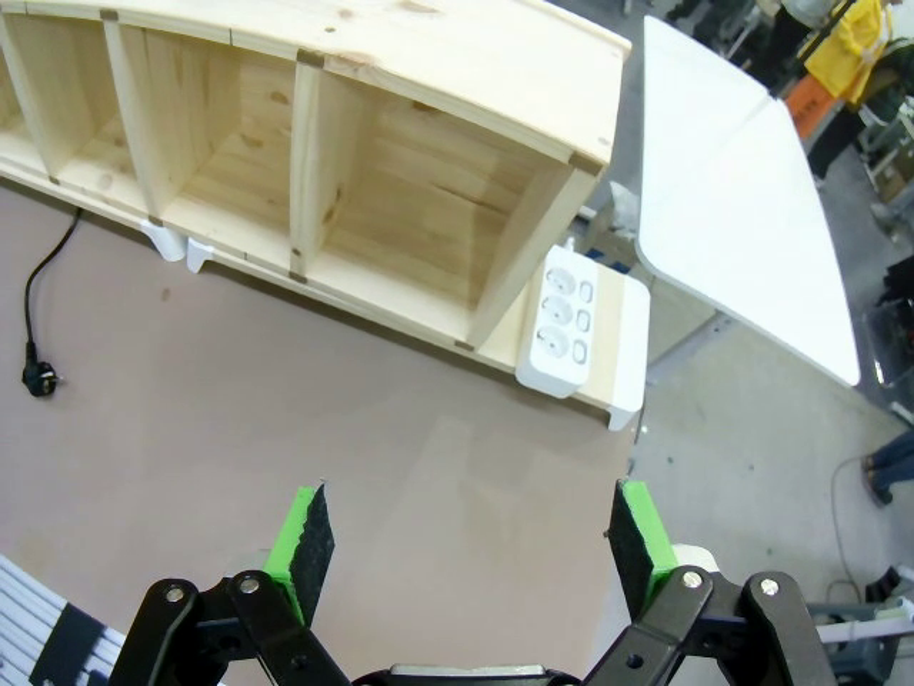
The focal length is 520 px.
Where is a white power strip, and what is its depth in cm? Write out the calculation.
Pixel: (557, 349)
Opposite edges: (526, 316), (593, 327)
Span in pixels = sqrt((593 - 526)^2 + (327 - 316)^2) = 68 px
Physical span: about 7.6 cm
Distance = focal length * physical span / span in pixels = 520 * 7.6 / 68 = 58.1 cm
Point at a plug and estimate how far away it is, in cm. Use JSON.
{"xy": [39, 378], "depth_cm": 42.1}
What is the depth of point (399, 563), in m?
0.484
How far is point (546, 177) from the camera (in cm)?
40.7
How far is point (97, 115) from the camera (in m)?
0.503
